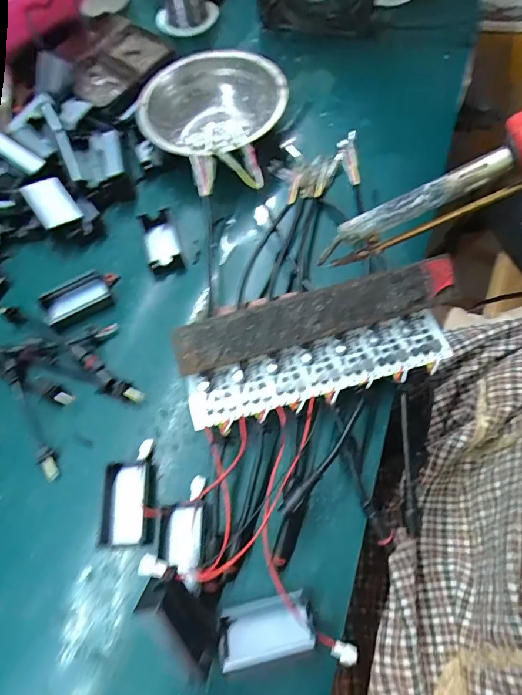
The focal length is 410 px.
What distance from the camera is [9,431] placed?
0.961 feet

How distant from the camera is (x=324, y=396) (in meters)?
0.271

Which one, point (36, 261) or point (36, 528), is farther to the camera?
point (36, 261)

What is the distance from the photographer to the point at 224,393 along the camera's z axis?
0.906 feet

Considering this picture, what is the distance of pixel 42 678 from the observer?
240mm

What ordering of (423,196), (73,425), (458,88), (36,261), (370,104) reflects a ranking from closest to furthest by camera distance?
(423,196) < (73,425) < (36,261) < (458,88) < (370,104)

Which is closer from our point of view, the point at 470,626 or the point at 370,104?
the point at 470,626

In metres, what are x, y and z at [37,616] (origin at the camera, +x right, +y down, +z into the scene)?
(-0.136, 0.164, 0.253)

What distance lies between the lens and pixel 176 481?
0.277 m

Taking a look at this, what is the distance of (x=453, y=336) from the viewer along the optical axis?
405 millimetres

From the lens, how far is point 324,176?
1.164ft

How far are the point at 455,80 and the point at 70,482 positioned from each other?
555mm

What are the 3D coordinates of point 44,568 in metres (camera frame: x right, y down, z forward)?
(-0.137, 0.140, 0.263)

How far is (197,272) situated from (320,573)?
0.774ft

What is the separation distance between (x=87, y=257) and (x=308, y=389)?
0.223m

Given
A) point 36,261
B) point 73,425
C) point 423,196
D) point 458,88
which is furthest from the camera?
point 458,88

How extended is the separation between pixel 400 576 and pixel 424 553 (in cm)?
5.4

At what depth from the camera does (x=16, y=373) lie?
30.4cm

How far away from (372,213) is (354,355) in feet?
0.324

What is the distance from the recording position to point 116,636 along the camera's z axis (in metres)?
0.241

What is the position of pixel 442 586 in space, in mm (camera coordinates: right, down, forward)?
(146, 191, 332)

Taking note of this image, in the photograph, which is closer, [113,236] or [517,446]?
[517,446]

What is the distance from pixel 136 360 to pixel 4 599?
0.170 meters
